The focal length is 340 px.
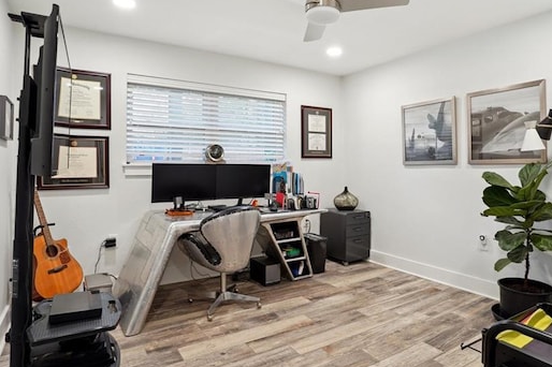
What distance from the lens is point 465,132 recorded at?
131 inches

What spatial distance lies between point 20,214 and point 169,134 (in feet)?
6.98

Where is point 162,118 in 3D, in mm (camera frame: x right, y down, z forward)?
(-1197, -697, 3716)

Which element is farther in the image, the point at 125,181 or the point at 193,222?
the point at 125,181

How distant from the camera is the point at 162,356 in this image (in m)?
2.35

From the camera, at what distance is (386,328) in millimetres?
2631

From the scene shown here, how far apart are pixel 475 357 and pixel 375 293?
1.21 metres

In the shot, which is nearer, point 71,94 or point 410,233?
point 71,94

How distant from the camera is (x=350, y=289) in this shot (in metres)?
3.49

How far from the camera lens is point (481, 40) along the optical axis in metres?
3.15

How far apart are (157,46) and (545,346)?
3.89 metres

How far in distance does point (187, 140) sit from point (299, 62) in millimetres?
1682

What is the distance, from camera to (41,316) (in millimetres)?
2216

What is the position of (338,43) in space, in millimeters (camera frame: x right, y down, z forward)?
(668, -1482, 3515)

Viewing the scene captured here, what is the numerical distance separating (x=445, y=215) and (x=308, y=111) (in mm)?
2157

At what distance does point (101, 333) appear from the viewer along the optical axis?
218 cm

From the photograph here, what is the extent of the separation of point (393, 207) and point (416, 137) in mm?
906

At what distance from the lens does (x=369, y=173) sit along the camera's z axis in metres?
4.47

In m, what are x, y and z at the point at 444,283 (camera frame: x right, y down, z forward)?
(1.79, 1.07, 3.55)

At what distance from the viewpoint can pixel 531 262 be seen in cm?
286

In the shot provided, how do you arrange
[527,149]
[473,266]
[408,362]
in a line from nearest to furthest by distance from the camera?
[408,362] → [527,149] → [473,266]

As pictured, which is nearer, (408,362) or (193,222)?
(408,362)

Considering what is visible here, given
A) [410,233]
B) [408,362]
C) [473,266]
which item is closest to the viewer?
[408,362]
